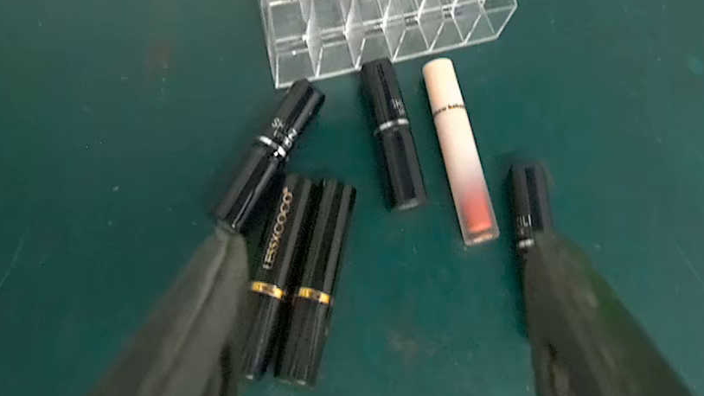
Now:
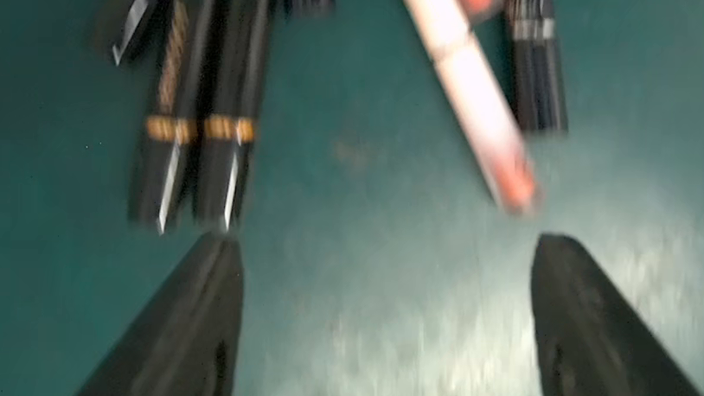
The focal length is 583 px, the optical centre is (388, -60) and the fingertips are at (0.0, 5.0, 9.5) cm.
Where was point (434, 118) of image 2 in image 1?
[473, 321]
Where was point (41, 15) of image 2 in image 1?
[179, 192]
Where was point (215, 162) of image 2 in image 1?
[302, 324]
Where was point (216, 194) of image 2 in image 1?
[298, 358]
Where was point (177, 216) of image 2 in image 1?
[265, 371]
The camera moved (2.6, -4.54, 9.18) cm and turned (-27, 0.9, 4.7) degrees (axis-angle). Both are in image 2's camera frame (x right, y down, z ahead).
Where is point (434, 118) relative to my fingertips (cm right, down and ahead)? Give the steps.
Match in image 1: (473, 321)
Lens distortion: small, but non-square pixels can throw off triangulation
Depth: about 23.5 cm
Right of the camera: about 1.9 cm
Down from the camera: about 6.7 cm
Offset = (right, down, depth) - fingertips = (1.9, 6.7, 23.5) - (0.0, 5.0, 9.5) = (1.9, 1.7, 14.0) cm
Between the fingers? no
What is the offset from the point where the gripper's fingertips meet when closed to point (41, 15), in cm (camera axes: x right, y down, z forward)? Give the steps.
Match in image 1: (179, 192)
Lens distortion: small
Without the rotation = (179, 192) rotated by (27, -0.9, -4.7) degrees = (196, -81)
Shift in x = 196 - 41 = 155 px
Pixels from centre = 196 - 388 = -192 px
Depth = (focal length * move right - pixels from centre * move ahead) / shift = (583 * 2.6 - (-192) * 9.18) / 155 = (1515.8 - (-1762.56)) / 155 = 3278.36 / 155 = 21.2 cm
Right of the camera = (x - centre x) * depth / focal length = (41 - 388) * 21.2 / 583 = -12.6 cm
Down from the camera = (y - centre y) * depth / focal length = (15 - (-60)) * 21.2 / 583 = 2.7 cm
Offset = (right, down, depth) - fingertips = (-12.6, 2.7, 21.2) - (0.0, 5.0, 9.5) = (-12.6, -2.3, 11.7) cm
Between the fingers? no
